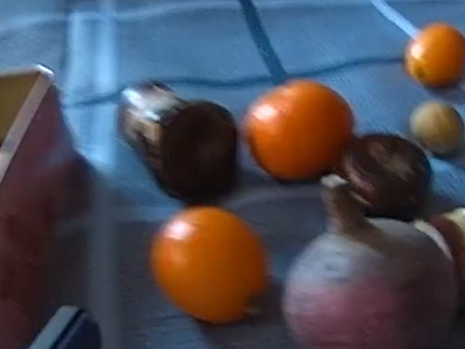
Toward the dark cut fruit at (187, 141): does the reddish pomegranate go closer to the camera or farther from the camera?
Farther
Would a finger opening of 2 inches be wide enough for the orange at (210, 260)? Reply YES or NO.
YES
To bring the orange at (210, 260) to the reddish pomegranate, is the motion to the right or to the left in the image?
Right
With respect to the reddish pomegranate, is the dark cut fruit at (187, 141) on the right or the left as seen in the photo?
Left
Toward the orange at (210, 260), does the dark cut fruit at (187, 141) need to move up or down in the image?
Down
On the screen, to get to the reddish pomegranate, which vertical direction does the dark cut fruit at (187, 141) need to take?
Down
